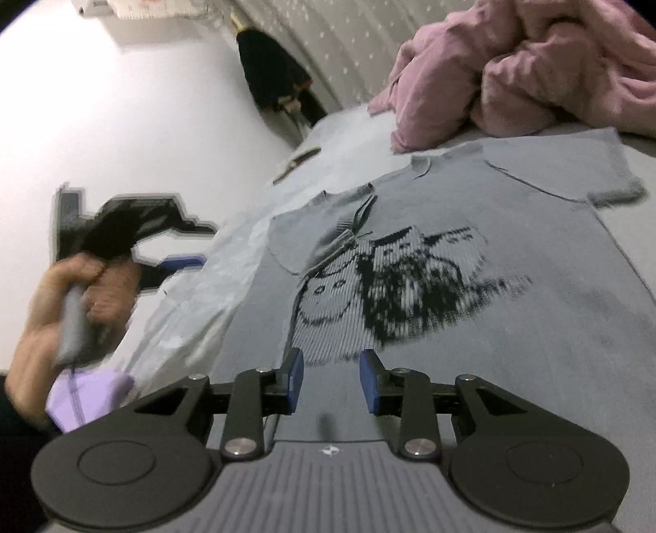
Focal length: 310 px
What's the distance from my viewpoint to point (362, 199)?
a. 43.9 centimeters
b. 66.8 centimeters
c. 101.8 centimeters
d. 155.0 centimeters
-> a
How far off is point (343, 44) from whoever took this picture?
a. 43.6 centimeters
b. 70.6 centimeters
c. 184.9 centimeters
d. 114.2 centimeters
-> c
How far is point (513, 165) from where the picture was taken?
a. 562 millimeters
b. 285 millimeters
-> b
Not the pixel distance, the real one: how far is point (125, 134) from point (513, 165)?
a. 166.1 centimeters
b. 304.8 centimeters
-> a
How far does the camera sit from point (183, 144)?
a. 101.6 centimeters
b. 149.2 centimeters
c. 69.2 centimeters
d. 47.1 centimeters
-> b
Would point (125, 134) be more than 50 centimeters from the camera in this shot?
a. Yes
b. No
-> a
